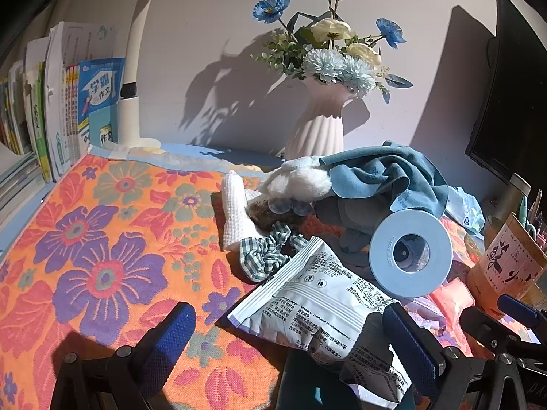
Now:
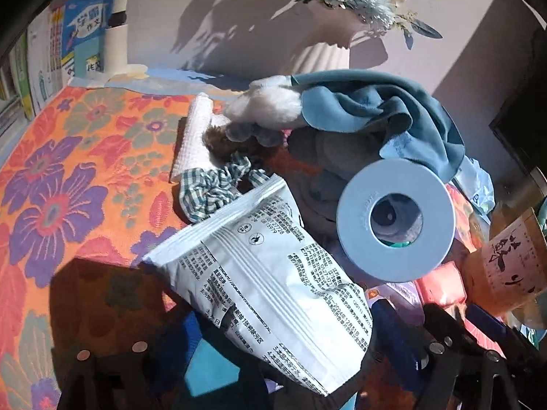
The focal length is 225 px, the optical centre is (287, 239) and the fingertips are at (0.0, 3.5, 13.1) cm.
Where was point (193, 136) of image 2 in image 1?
[237, 211]
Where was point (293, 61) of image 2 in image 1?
[298, 135]
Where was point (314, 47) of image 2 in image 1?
[314, 121]
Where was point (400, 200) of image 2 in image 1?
[410, 239]
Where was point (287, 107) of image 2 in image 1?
[322, 184]
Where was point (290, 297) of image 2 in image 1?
[357, 314]
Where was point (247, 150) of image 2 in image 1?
[287, 220]
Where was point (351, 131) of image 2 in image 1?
[368, 196]
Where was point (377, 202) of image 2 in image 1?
[395, 244]
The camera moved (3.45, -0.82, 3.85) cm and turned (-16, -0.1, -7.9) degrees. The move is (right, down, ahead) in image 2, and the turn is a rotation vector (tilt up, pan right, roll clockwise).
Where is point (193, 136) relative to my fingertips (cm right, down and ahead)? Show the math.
Match in image 1: (237, 211)
Lens distortion: too large to triangulate
Depth ≈ 15.0 cm
Right of the camera ≈ -7.3 cm
Down from the camera ≈ -8.0 cm
From the fingertips = (right, down, depth) - fingertips = (-7.3, -8.0, 15.0) - (0.0, 3.5, 13.1) = (-7.3, -11.5, 1.9) cm
Would the fingertips close on that exact spot? no
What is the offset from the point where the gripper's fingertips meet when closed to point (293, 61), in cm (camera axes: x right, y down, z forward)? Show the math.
Match in image 1: (298, 135)
Lens distortion: large, but it mostly cancels out here
With the camera's turn undone = (298, 135) rotated by (16, 0.1, 7.9) degrees = (323, 48)
Shift in x = 323 - 293 = 30 px
Pixels from centre = 323 - 287 = 36 px
Depth = (focal length · move right - pixels from centre · move ahead) / shift = (225 · 3.45 - 36 · 3.85) / 30 = (776.25 - 138.6) / 30 = 637.65 / 30 = 21.3 cm
Right of the camera ≈ 0.8 cm
Down from the camera ≈ -22.1 cm
From the fingertips = (right, down, depth) - fingertips = (0.8, -22.1, 21.3) - (0.0, 3.5, 13.1) = (0.8, -25.6, 8.2) cm
Would the fingertips close on that exact spot? no
